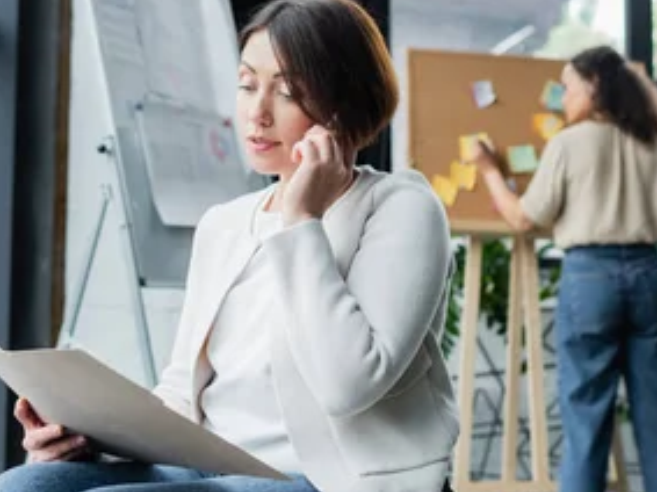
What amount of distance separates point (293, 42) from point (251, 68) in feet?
0.21

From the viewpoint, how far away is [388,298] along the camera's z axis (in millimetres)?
1196

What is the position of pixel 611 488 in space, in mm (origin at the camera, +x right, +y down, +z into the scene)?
(758, 649, 3502)

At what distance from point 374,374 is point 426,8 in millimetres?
3489

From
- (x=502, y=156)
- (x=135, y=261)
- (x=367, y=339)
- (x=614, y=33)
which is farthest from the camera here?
(x=614, y=33)

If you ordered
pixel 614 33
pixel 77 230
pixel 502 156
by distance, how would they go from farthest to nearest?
1. pixel 614 33
2. pixel 502 156
3. pixel 77 230

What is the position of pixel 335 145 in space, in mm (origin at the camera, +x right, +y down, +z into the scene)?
(7, -96, 1249)

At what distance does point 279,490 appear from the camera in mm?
1185

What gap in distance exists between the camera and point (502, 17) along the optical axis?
14.8 ft

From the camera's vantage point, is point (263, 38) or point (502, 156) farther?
point (502, 156)

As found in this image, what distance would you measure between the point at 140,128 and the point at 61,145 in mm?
564

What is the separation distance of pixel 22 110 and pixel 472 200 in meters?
1.22

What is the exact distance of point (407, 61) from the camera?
11.5 feet

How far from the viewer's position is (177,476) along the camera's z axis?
53.0 inches

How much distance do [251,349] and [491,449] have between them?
3077 mm

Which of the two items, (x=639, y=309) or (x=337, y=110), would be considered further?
(x=639, y=309)

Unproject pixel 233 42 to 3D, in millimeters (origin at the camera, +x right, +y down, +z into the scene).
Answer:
(-205, -437, 2823)

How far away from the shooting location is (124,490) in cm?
111

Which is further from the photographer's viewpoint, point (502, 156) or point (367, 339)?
point (502, 156)

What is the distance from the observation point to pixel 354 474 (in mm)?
1180

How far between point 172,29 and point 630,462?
2.40 metres

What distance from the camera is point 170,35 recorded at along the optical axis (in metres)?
2.72

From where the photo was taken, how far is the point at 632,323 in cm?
321
